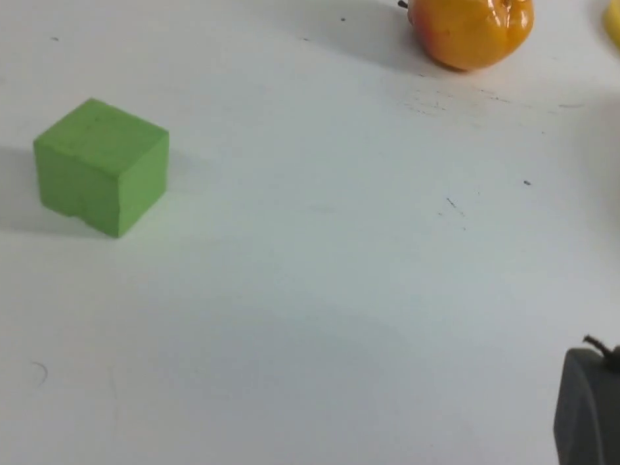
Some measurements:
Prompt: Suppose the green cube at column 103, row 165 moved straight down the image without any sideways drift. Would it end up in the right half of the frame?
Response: no

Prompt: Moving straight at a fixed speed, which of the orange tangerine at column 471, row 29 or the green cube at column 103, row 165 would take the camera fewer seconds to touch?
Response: the green cube

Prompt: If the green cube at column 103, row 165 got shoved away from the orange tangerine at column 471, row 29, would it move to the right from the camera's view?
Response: no

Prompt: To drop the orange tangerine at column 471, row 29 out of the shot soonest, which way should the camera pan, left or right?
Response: left

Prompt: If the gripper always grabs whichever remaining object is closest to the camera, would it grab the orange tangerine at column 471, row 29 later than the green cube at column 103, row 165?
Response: yes

